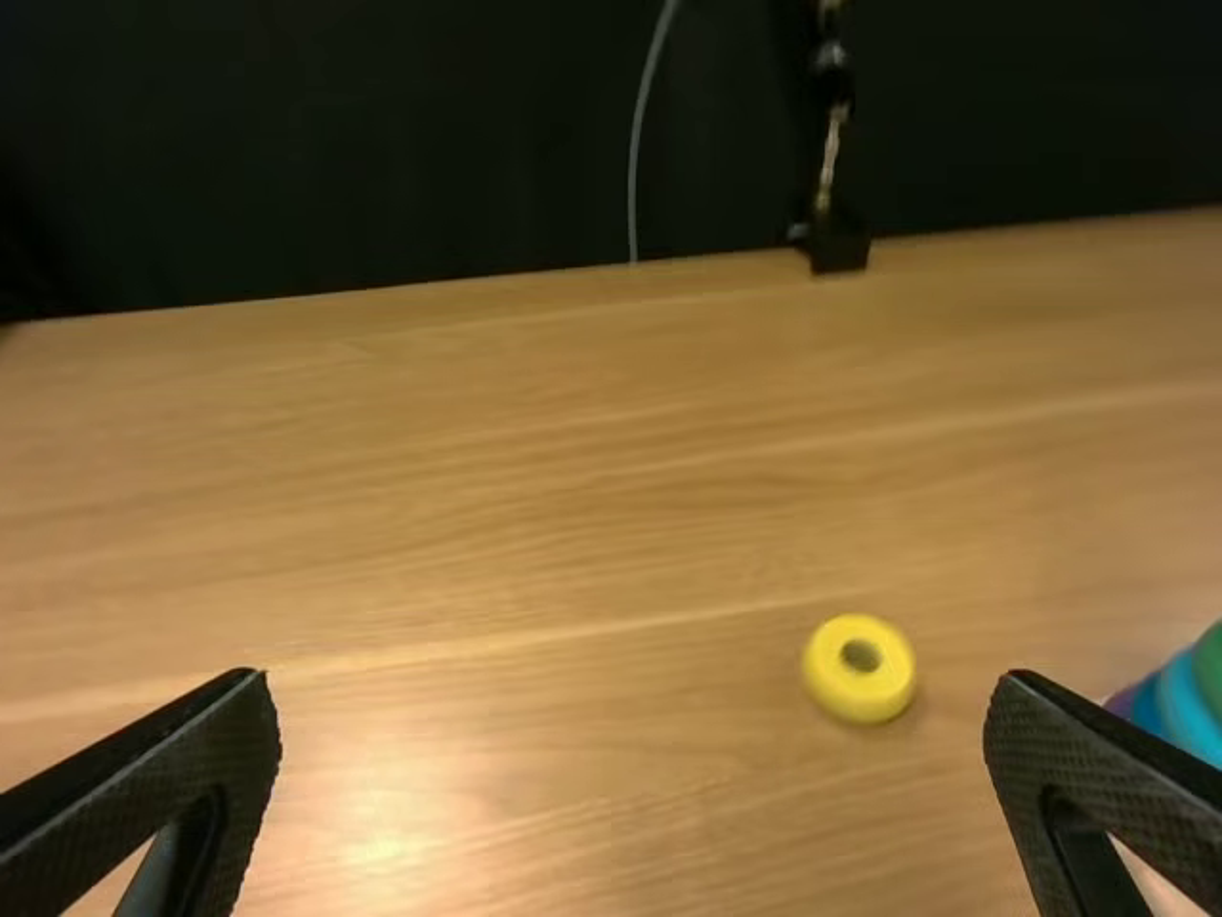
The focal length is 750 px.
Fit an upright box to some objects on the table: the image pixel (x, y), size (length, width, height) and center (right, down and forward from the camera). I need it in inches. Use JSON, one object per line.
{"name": "yellow ring", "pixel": [860, 669], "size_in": [1.8, 1.8, 0.8], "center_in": [4.3, 3.8, 12.9]}

